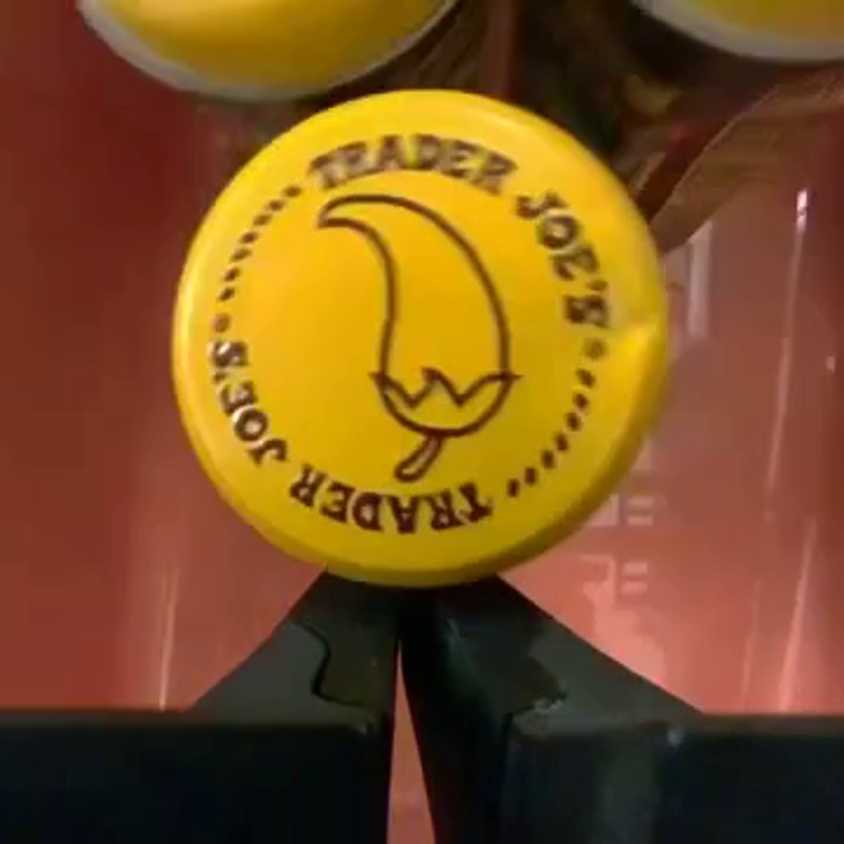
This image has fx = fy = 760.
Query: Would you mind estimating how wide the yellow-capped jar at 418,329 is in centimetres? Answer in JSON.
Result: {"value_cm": 4.5}
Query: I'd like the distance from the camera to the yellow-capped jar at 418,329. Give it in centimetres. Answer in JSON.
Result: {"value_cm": 6.8}
